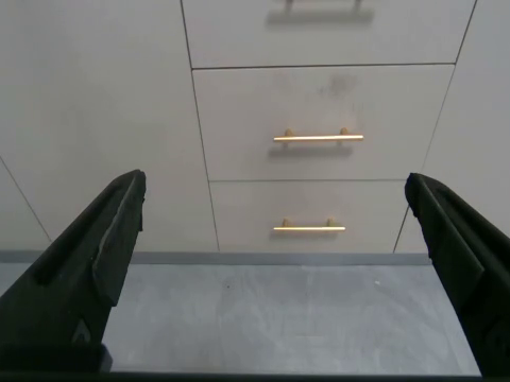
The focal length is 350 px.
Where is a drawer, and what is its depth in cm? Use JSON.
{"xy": [379, 101], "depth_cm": 59.6}
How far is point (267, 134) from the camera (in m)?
0.643
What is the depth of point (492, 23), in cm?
51.2
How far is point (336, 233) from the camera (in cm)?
82.9
